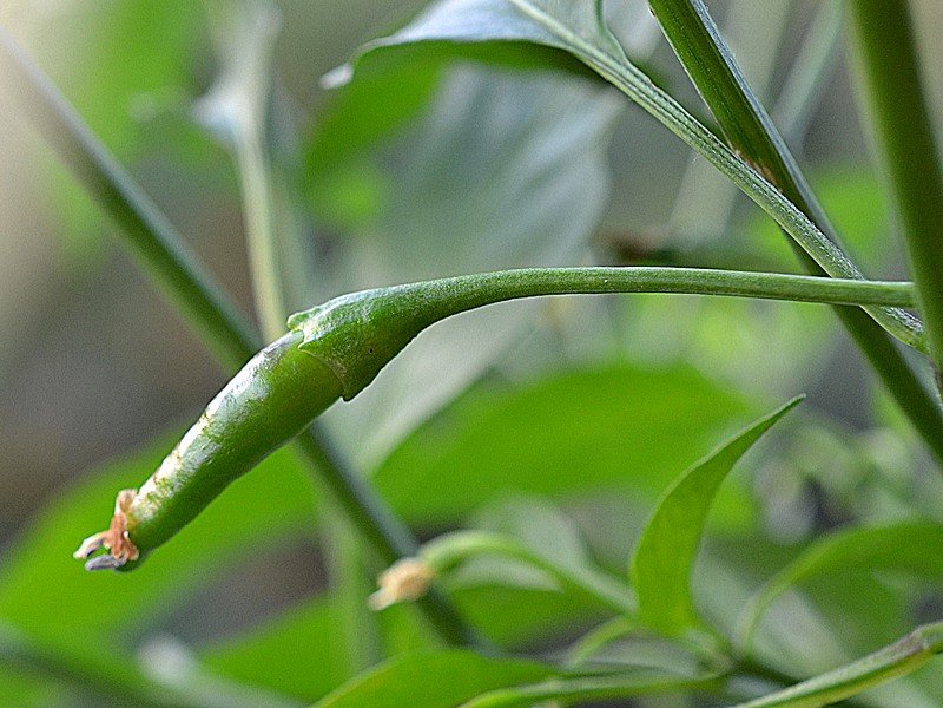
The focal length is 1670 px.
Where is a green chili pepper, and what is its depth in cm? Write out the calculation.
Position in the image: (364, 351)
Endpoints: (76, 551), (907, 286)
Span in the image = √((907 − 76)² + (551 − 286)²) = 872 px
True span ≈ 4.1 cm
Depth = focal length × true span / span in the image = 1670 × 4.1 / 872 = 7.9 cm
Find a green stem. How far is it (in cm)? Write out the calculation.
Position in the image: (426, 305)
Endpoints: (294, 328), (907, 286)
Span in the image = √((907 − 294)² + (328 − 286)²) = 614 px
True span ≈ 2.9 cm
Depth = focal length × true span / span in the image = 1670 × 2.9 / 614 = 7.9 cm
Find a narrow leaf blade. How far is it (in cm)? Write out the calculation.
Position in the image: (685, 533)
Endpoints: (643, 618), (793, 399)
Span in the image = √((793 − 643)² + (618 − 399)²) = 265 px
True span ≈ 1.6 cm
Depth = focal length × true span / span in the image = 1670 × 1.6 / 265 = 10.1 cm
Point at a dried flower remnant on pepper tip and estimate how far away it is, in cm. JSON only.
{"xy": [111, 539], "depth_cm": 8.4}
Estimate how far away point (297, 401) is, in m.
0.079
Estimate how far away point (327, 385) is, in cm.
7.9
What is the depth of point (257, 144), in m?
0.153
